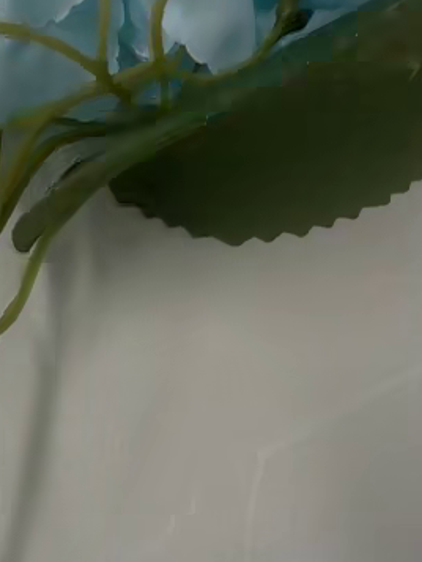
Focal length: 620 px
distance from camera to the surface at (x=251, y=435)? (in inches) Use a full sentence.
From the viewpoint of this photo, the surface at (x=251, y=435) is 5.0 in away.

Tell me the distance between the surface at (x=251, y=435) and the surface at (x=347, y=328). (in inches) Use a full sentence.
The actual distance between the surface at (x=251, y=435) and the surface at (x=347, y=328) is close to 1.2 in.

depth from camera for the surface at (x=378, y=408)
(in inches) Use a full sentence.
Seen from the camera, the surface at (x=378, y=408) lies at a depth of 5.1 in.

